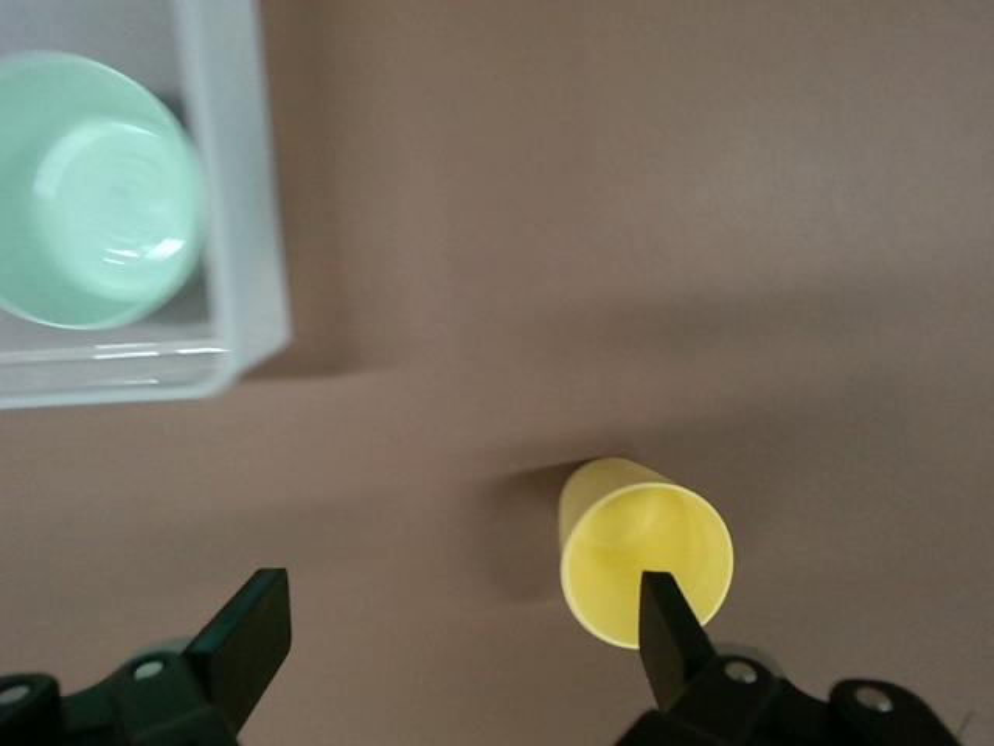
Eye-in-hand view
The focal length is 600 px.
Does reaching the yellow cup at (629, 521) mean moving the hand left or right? right
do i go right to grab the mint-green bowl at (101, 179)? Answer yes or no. No.
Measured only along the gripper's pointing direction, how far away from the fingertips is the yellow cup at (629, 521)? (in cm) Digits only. 17.3
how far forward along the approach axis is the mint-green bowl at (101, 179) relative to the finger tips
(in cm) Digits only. 15.9
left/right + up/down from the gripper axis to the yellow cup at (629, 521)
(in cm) 8.2 to the right, 3.3 down
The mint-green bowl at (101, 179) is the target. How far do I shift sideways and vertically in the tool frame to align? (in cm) 19.8 to the left, 15.3 up
